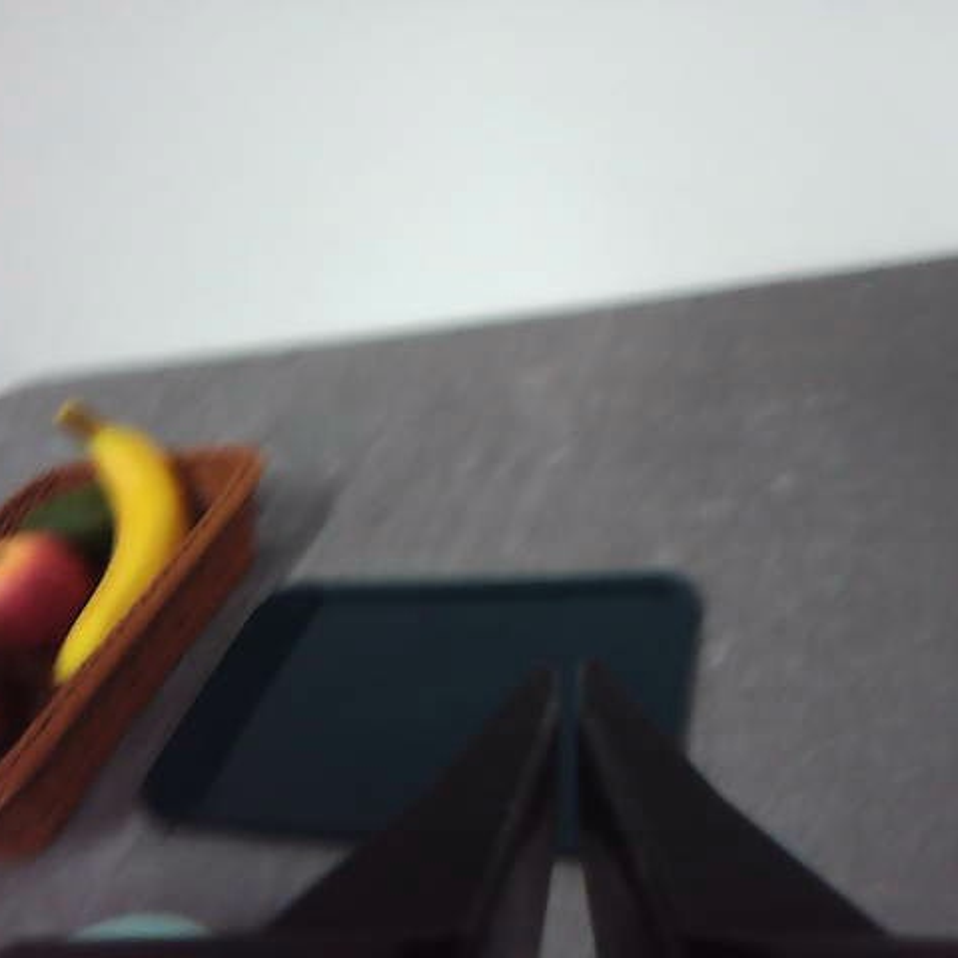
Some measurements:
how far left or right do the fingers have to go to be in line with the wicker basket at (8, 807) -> left: 248 millimetres
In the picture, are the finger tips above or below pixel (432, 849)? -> above
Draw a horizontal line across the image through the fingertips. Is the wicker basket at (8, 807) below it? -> yes
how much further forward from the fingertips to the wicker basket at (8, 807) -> 219 millimetres
